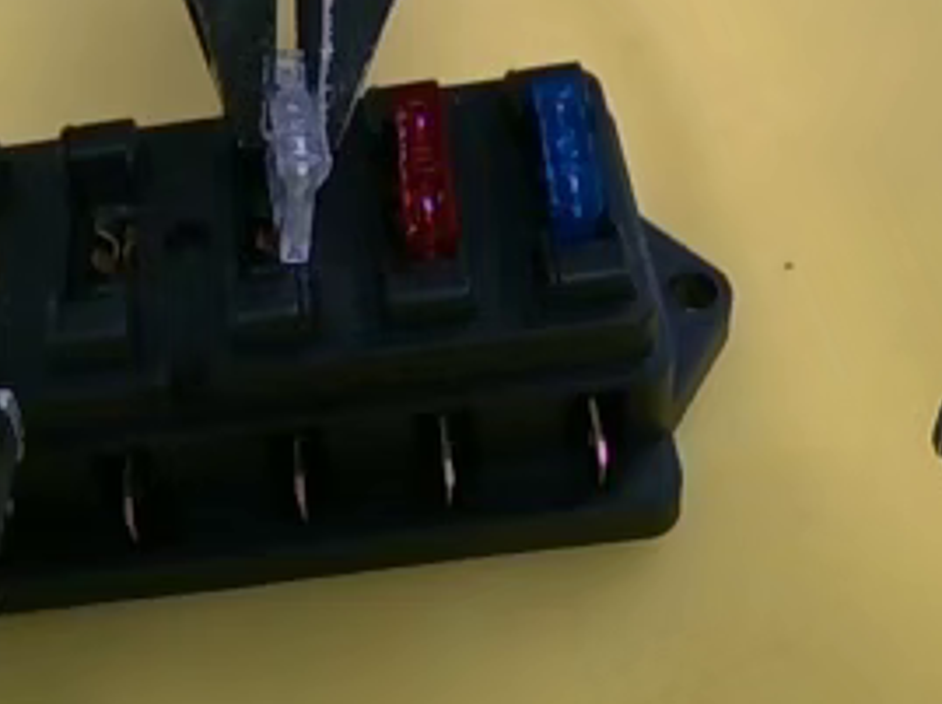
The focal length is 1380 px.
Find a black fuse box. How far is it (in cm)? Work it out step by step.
Pixel: (246, 418)
Endpoints: (205, 119), (260, 578)
Size in pixels = sqrt((260 - 205)^2 + (578 - 119)^2) = 462 px
True size: about 4.8 cm
Depth = focal length * true size / size in pixels = 1380 * 4.8 / 462 = 14.3 cm
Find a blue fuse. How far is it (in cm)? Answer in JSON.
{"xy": [555, 92], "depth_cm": 14.1}
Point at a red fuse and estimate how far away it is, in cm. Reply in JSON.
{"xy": [414, 110], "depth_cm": 14.1}
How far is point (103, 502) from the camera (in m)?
0.139
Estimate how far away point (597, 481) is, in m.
0.139
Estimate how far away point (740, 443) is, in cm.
14.9
